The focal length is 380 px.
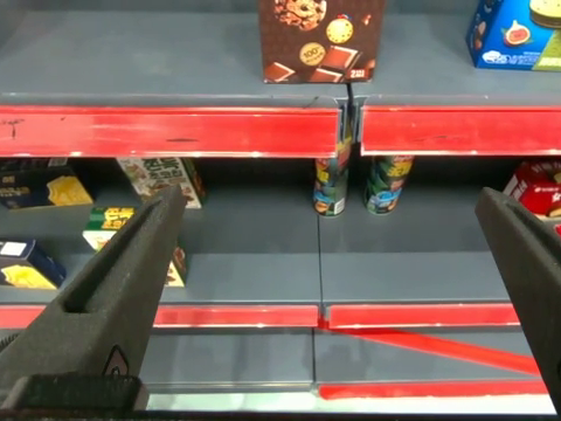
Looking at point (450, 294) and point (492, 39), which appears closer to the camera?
point (492, 39)

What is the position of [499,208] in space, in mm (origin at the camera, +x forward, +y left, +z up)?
(108, -64, 1)

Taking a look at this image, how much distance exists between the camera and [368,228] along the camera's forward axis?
26.71 inches

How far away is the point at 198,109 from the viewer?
321mm

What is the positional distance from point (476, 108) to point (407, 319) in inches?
16.52

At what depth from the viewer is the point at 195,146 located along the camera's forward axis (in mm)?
345

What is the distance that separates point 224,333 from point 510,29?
88.5 centimetres

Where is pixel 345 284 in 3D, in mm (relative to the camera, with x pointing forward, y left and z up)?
(619, -107, -121)

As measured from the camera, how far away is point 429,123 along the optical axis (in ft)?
1.025

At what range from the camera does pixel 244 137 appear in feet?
1.105

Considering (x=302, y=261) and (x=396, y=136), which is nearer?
(x=396, y=136)

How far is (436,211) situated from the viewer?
27.25 inches

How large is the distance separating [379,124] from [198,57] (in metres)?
0.169

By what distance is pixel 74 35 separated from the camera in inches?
14.44

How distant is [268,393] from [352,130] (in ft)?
2.886

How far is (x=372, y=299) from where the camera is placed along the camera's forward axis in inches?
23.66

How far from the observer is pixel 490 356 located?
876 millimetres

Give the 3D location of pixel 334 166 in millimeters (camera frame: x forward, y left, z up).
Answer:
(603, -87, 70)

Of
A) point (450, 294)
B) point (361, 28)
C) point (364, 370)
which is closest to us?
point (361, 28)

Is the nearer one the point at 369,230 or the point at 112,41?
the point at 112,41

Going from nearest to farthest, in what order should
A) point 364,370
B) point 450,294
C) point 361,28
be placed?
point 361,28, point 450,294, point 364,370

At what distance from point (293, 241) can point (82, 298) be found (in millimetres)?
596

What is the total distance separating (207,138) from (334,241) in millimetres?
385
